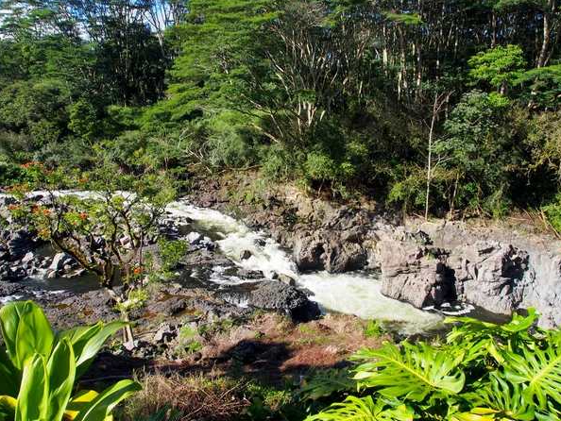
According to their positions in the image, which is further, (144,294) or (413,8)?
(413,8)

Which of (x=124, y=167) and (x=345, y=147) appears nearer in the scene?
(x=345, y=147)

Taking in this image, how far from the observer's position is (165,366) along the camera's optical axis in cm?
586

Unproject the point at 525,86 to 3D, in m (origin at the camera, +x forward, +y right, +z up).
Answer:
(12.81, 8.76, 4.44)

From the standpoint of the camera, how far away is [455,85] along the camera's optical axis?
1418 centimetres

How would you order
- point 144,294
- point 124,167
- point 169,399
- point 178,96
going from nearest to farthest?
point 169,399
point 144,294
point 178,96
point 124,167

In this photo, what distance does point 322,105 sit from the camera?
15284 mm

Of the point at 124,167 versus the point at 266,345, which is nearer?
the point at 266,345

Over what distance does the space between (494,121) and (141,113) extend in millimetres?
19287

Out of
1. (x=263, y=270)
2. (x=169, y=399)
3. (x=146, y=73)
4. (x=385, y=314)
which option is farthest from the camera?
(x=146, y=73)

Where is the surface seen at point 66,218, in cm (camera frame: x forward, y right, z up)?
(620, -369, -14)

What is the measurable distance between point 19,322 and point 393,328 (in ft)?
26.4

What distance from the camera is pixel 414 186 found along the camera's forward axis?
1250 centimetres

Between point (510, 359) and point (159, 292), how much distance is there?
9004mm

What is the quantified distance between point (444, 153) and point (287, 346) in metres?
8.92

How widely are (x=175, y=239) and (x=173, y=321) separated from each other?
546cm

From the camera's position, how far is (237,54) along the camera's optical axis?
13.4 metres

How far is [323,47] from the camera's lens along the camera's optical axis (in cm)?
1384

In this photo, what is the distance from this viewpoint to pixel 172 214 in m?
15.5

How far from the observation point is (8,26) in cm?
2956

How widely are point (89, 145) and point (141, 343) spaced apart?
1723 centimetres

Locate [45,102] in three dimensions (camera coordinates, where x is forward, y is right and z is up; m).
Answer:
(22.15, -14.45, 6.66)

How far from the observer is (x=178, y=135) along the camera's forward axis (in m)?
18.5
